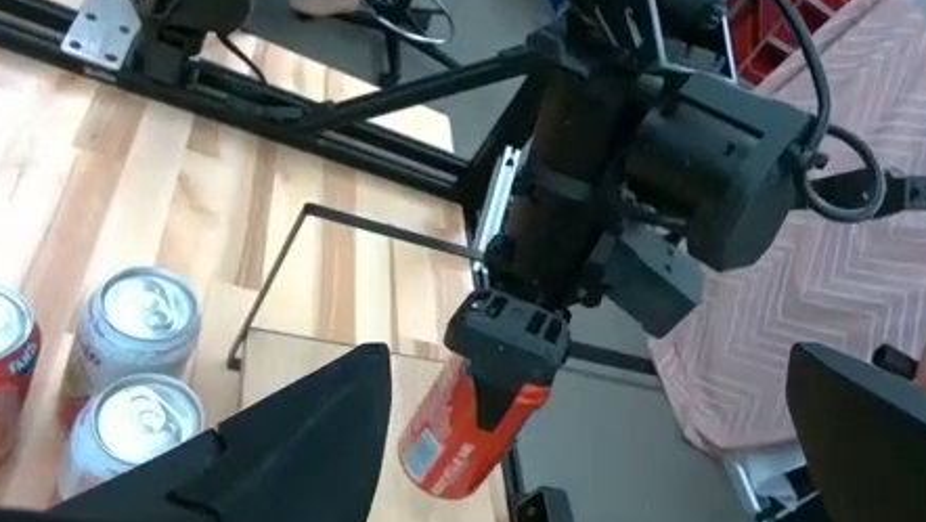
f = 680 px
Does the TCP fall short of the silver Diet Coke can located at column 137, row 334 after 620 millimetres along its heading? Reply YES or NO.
NO
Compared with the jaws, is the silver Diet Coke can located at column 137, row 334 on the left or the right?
Going by the photo, left.
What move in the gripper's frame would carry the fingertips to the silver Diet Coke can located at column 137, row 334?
Shift 239 millimetres left, 121 millimetres down and 255 millimetres forward.
